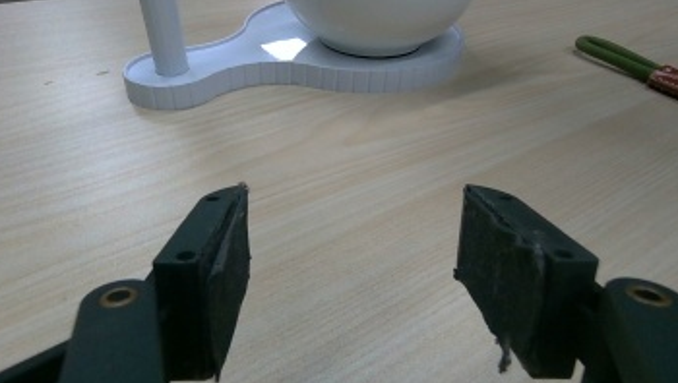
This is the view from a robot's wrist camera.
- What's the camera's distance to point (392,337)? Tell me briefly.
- Depth: 13.9 cm.
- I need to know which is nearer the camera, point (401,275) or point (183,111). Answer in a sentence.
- Pretty sure it's point (401,275).
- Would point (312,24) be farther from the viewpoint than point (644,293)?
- Yes.
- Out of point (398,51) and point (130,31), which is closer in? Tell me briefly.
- Going with point (398,51).
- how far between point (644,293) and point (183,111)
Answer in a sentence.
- I get 23.1 cm.
